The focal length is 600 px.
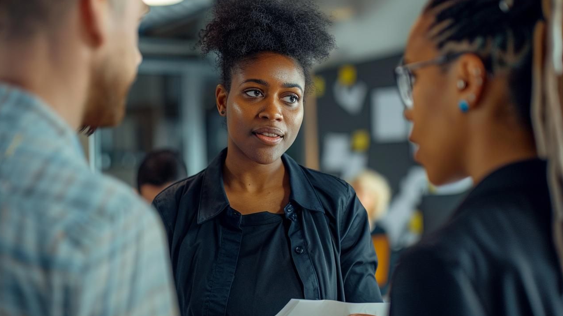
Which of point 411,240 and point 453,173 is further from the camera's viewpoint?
point 411,240

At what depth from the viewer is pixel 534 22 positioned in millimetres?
888

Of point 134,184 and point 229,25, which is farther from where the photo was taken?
point 134,184

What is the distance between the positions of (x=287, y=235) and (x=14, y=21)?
1.01 metres

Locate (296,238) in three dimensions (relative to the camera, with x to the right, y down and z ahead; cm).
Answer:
(4, 22, 166)

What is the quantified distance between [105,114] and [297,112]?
0.92 metres

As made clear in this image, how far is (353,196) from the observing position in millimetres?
1769

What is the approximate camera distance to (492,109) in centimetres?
90

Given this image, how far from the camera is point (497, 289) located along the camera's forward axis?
83 cm

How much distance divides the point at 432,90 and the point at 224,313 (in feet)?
2.85

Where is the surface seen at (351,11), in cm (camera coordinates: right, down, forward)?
(60, -126, 520)

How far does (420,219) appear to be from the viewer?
14.6 feet

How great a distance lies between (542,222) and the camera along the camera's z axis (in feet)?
2.82

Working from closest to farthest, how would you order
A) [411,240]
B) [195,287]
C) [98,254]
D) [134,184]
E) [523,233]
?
[98,254] < [523,233] < [195,287] < [411,240] < [134,184]

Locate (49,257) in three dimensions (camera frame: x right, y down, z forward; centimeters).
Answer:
(-27, 12, 71)

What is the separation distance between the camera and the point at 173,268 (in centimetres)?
165

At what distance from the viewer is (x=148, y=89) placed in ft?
25.8

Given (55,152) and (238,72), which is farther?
(238,72)

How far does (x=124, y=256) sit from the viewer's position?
2.41 ft

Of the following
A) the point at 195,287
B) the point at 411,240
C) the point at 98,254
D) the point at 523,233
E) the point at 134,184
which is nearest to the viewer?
the point at 98,254

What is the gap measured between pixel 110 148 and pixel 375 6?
4.05m

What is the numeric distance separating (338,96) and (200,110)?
10.5 feet

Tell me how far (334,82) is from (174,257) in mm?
3805
